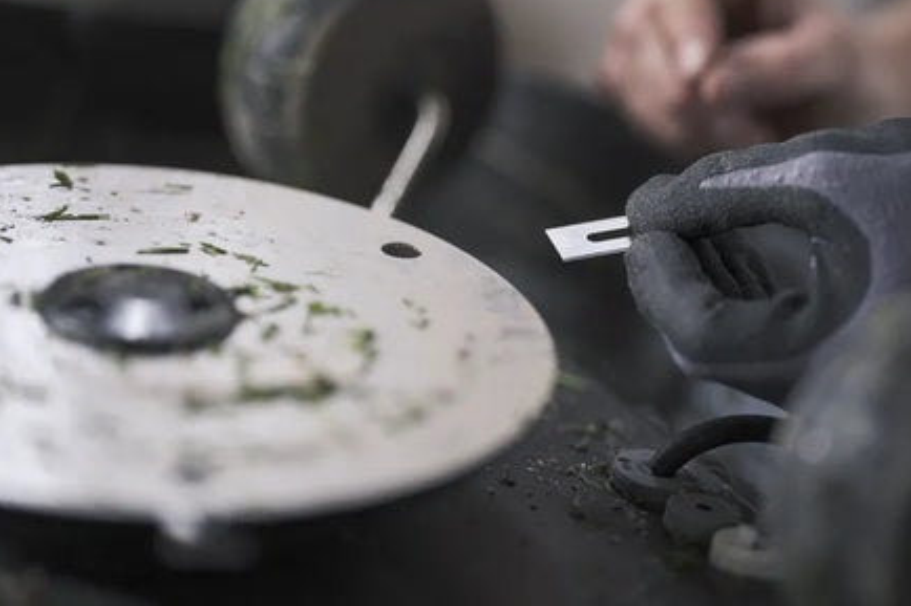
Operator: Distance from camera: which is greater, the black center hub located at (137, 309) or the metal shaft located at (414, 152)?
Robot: The metal shaft
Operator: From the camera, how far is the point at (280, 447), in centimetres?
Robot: 41.8 cm
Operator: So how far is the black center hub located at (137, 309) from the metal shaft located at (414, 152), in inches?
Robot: 11.8 in
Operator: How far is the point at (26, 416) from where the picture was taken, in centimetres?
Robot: 42.1 cm
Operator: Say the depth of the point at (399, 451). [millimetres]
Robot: 421 mm
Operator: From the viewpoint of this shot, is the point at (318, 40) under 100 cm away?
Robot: Yep
